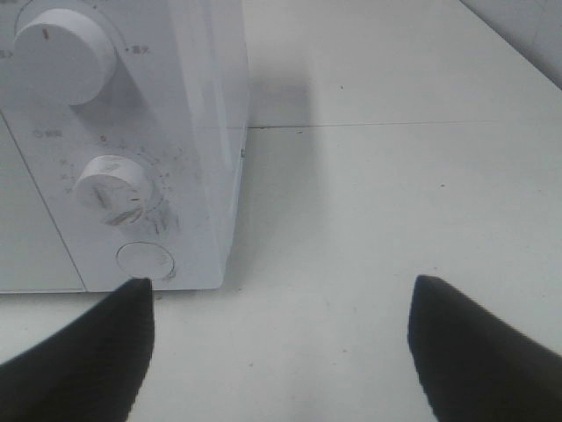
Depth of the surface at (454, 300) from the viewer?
101 mm.
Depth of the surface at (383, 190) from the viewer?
419 mm.
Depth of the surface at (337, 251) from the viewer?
354 mm.
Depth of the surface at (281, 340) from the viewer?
288 mm.
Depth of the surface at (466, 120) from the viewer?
525 mm.
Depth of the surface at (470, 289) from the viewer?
319 mm.
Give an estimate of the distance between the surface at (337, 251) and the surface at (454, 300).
254 mm.
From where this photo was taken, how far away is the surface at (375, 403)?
253 mm.
